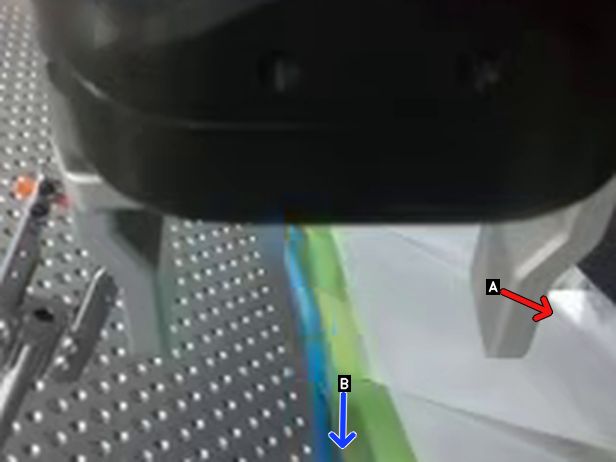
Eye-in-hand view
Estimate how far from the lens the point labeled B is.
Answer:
About 18.6 inches.
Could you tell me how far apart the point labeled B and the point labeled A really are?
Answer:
It comes to 15.4 inches.
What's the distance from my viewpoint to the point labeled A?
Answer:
Somewhere near 31.9 inches.
